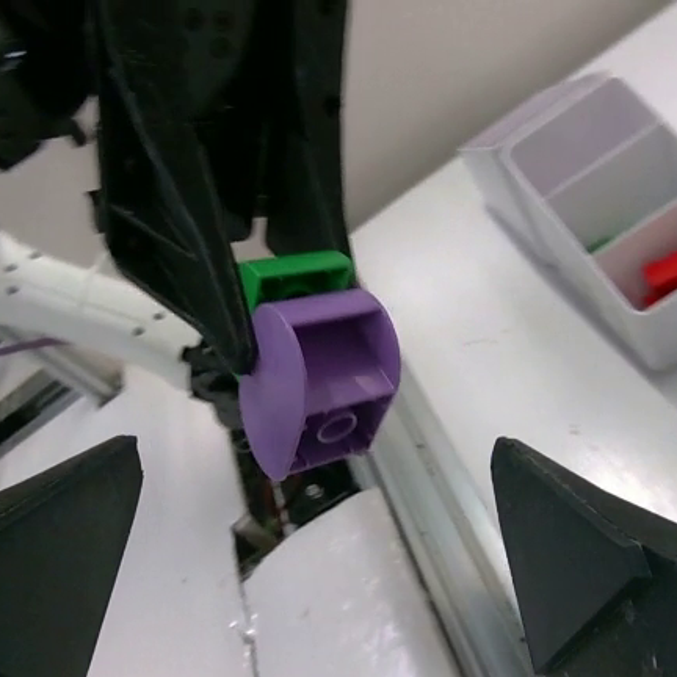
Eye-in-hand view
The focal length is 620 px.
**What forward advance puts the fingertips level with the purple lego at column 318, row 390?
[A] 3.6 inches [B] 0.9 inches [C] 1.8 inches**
[B]

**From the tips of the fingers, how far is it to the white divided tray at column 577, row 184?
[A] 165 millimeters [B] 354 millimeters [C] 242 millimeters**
[B]

